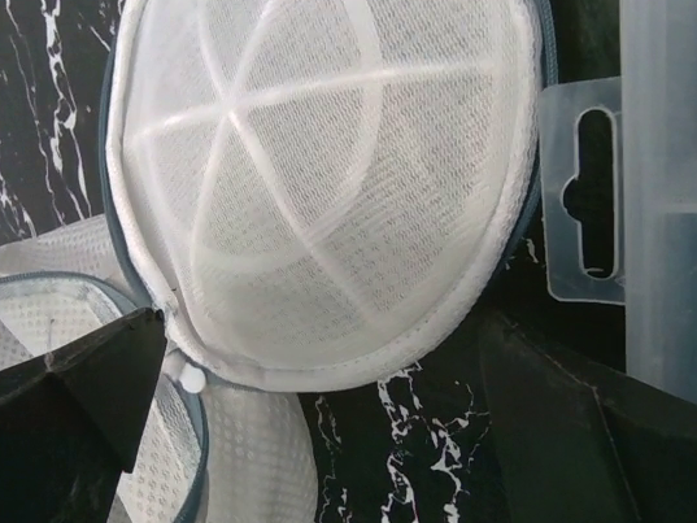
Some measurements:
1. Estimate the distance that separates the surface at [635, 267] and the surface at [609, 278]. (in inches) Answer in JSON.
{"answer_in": 0.4}
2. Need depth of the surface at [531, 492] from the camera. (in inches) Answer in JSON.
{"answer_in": 4.2}
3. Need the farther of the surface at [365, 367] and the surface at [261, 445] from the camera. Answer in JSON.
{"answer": "surface at [261, 445]"}
